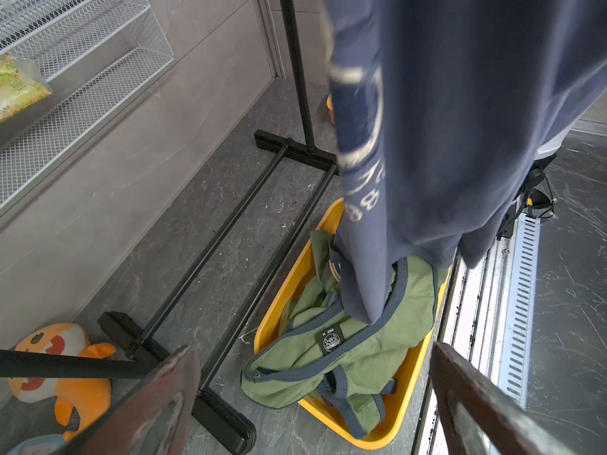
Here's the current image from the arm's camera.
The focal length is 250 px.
| the point at [136, 40] or the point at [307, 372] farther away | the point at [136, 40] |
| camera range to the point at [233, 253] | 604 mm |
| the point at [263, 425] depth value | 440 mm |
| distance from the point at [500, 348] to the point at [307, 372] | 337 mm |
| farther object (the point at [316, 158] | the point at [500, 348]) | the point at [316, 158] |
